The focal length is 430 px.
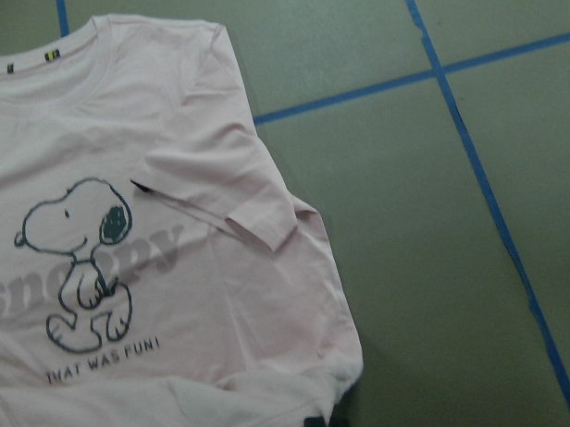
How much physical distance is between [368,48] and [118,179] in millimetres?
303

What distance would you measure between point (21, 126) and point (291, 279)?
0.327 m

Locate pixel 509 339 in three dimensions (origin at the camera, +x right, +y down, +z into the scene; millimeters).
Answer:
(203, 114, 384)

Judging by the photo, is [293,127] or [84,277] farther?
[293,127]

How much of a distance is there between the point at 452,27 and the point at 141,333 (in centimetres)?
45.6

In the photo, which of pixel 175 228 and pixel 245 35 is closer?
pixel 175 228

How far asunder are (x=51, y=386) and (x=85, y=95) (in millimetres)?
290

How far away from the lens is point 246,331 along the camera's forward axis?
0.377m

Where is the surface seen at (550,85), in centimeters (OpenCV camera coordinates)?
(28.2, -13.7, 45.0)

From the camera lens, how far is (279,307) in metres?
0.380

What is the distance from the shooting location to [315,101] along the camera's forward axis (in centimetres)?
46.1

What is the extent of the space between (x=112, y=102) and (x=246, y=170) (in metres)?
0.169

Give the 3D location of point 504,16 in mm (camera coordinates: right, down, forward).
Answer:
(246, -222, 475)

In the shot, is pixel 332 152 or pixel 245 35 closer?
pixel 332 152

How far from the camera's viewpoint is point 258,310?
0.381 metres

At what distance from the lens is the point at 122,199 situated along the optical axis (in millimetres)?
424

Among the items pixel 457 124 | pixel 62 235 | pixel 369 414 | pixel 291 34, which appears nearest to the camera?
pixel 369 414

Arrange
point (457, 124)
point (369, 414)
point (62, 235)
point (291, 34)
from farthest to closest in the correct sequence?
point (291, 34)
point (457, 124)
point (62, 235)
point (369, 414)

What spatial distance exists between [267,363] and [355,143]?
0.234m

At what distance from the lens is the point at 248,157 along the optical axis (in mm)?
419

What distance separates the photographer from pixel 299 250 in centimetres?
39.5

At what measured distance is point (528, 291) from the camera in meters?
0.393

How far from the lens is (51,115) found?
45.3 centimetres
